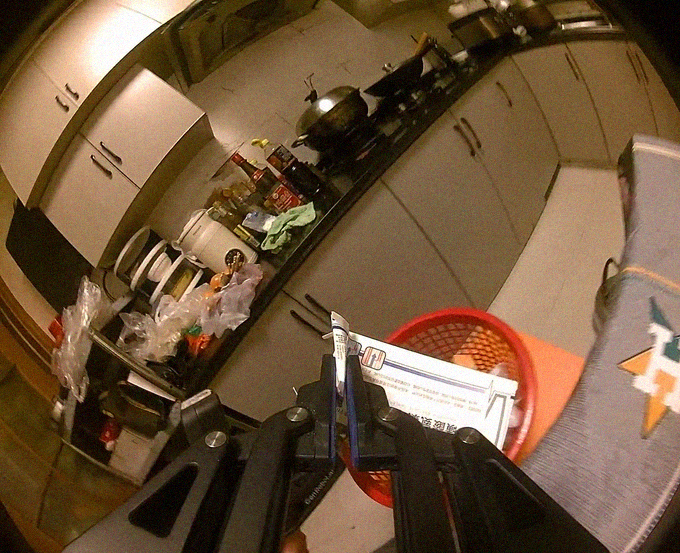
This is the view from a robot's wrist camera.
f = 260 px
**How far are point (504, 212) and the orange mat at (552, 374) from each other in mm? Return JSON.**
{"result_mm": 868}

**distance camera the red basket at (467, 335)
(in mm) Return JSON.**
{"result_mm": 261}

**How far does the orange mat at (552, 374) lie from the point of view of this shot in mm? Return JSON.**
{"result_mm": 222}

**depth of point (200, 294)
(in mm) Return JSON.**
{"result_mm": 723}

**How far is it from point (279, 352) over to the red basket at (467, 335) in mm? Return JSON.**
{"result_mm": 540}

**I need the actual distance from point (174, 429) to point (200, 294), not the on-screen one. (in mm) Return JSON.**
{"result_mm": 444}

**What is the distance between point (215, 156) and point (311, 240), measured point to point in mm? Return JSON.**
{"result_mm": 700}

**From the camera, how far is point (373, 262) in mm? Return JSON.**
{"result_mm": 708}

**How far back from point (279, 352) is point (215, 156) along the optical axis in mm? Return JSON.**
{"result_mm": 218}

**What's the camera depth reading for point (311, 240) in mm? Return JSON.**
{"result_mm": 628}

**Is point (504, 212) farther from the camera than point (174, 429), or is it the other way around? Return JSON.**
{"result": "point (504, 212)"}

